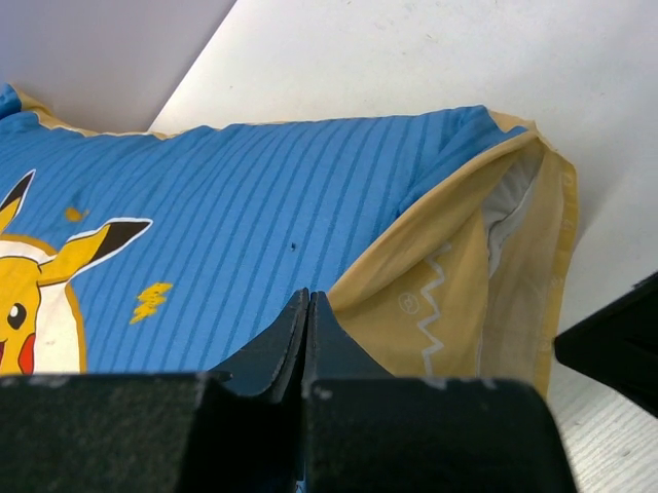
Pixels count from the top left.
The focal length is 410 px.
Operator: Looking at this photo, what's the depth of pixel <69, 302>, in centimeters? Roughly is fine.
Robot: 26 cm
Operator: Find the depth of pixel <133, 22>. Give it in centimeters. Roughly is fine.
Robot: 46 cm
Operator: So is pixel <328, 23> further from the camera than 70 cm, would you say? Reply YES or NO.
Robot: NO
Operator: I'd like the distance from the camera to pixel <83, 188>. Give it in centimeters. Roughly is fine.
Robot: 31 cm
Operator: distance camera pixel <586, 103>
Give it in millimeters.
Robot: 316 mm
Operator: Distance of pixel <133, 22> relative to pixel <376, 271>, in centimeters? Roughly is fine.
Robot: 47 cm
